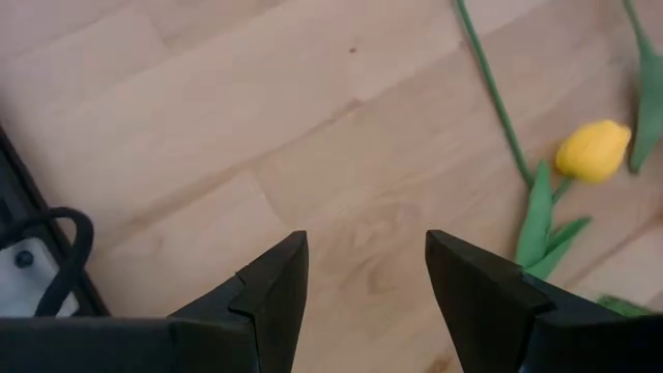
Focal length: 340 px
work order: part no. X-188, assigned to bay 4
### Camera distance of the yellow tulip near (593, 150)?
About 8.8 inches

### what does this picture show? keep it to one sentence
a black gripper is over a light wooden surface with a yellow flower and some green stems and leaves on the right, and part of a dark object with a black cable or loop on the left.

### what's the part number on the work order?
the part number is X-188.

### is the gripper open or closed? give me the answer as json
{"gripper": "open"}

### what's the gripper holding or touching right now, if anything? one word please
nothing

